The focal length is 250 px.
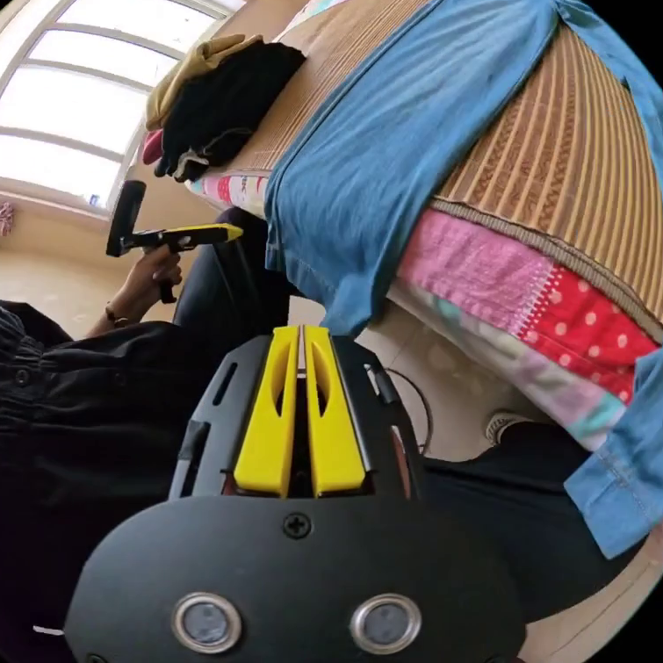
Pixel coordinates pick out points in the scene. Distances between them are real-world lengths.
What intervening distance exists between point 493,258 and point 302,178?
22.7cm

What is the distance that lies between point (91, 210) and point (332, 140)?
186.6 centimetres

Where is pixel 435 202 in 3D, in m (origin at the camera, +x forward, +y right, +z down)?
(0.177, 0.086, -0.103)

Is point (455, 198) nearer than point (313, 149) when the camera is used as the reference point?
Yes

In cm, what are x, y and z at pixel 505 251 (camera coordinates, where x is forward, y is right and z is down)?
(14.9, 12.5, -5.6)

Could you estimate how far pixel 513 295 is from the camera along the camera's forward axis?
0.152 m

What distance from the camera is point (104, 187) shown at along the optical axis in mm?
1032

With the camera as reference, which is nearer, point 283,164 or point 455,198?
point 455,198

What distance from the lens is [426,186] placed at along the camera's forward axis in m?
0.174

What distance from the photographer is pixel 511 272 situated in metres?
0.149

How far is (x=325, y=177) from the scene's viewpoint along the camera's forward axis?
0.792 ft

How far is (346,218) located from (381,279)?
0.068m

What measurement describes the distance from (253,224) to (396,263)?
13.41 inches

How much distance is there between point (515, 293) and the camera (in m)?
0.150

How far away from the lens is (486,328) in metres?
0.178

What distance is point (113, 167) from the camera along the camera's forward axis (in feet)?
3.288

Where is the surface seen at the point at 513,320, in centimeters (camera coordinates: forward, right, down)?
(15.6, 13.4, -0.9)

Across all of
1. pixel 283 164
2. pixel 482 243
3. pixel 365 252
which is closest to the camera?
pixel 482 243

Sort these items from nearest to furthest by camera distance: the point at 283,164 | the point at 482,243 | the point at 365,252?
the point at 482,243 < the point at 365,252 < the point at 283,164

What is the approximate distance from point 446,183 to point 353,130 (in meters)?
0.142

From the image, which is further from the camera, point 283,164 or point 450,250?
point 283,164

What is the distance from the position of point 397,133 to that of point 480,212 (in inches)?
4.78

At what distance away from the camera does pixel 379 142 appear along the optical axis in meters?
0.207
